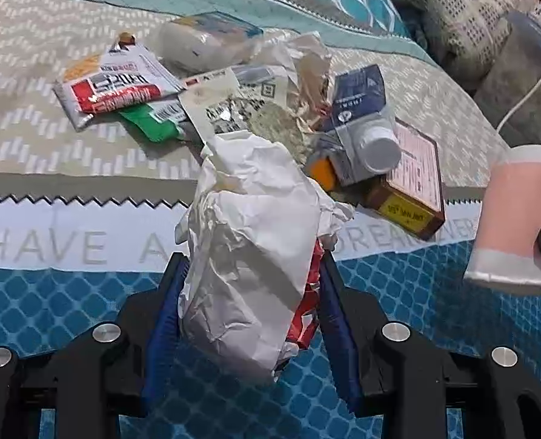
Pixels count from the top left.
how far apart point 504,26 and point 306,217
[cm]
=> 82.8 cm
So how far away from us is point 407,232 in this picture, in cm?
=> 26.7 cm
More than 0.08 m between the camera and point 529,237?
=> yep
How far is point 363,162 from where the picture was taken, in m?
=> 0.237 m
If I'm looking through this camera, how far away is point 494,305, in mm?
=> 253 mm
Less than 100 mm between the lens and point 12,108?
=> nope
